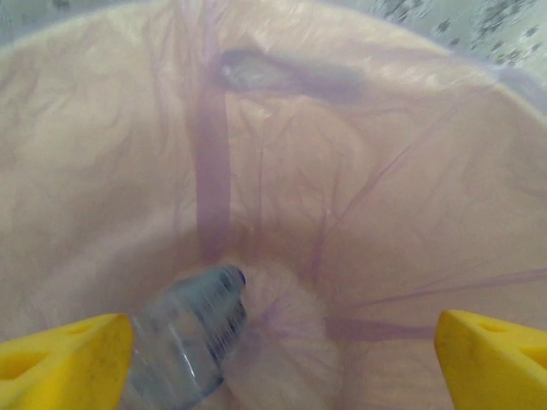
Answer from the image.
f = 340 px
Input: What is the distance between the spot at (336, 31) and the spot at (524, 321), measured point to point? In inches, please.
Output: ~6.3 inches
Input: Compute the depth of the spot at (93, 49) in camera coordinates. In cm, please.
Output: ~12.4 centimeters
